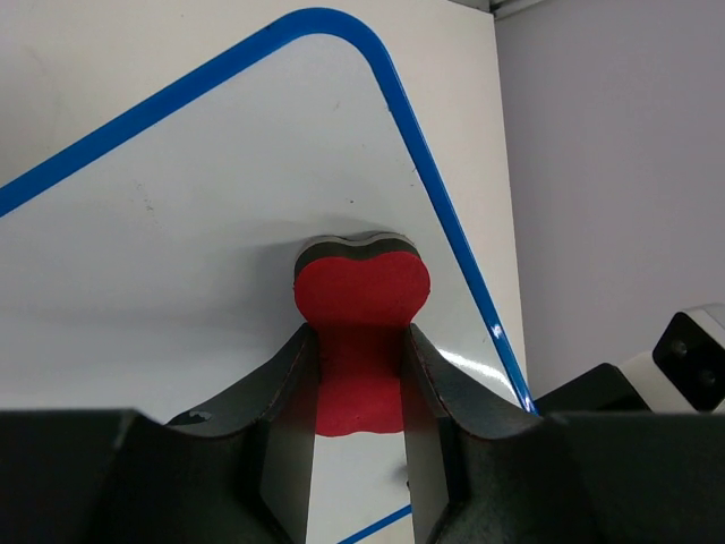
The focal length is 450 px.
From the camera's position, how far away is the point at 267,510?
6.5cm

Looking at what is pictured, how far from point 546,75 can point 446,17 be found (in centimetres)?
19.7

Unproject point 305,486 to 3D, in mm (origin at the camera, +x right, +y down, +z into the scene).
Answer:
(-14, 48, 102)

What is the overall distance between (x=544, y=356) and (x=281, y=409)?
78.1 cm

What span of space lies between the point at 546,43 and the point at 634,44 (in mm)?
116

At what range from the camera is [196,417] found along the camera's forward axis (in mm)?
72

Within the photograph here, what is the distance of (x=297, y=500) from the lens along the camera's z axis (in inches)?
3.53

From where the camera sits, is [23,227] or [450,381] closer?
[450,381]

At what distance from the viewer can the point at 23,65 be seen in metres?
0.233

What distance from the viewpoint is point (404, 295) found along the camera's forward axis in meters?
0.130

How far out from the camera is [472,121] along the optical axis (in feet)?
1.967

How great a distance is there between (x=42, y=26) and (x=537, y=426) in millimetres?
315

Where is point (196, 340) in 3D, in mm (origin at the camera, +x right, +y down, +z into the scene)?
(-56, 20, 147)

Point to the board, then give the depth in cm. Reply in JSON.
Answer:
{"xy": [170, 249], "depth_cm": 12.8}

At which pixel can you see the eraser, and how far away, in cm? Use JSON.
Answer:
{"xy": [360, 297], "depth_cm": 12.8}

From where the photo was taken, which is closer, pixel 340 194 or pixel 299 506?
pixel 299 506

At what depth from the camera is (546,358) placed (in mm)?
775

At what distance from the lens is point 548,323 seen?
2.479ft

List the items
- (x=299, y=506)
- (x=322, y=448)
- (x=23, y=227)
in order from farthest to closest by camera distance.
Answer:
(x=322, y=448)
(x=23, y=227)
(x=299, y=506)
